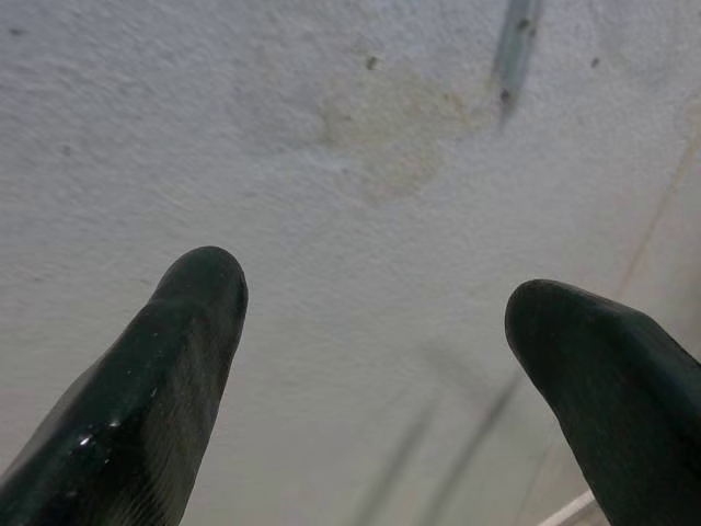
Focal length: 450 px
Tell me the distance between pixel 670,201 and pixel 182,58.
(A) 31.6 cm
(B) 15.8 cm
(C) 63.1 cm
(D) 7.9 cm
(A) 31.6 cm
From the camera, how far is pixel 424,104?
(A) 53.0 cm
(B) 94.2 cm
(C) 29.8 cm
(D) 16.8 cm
(D) 16.8 cm
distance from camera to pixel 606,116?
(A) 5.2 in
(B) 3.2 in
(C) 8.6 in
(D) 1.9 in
(C) 8.6 in
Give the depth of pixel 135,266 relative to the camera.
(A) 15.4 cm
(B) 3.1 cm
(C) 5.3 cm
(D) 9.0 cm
(A) 15.4 cm
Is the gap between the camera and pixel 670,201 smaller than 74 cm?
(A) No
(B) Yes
(B) Yes
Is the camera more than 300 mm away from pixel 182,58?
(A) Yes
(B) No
(B) No
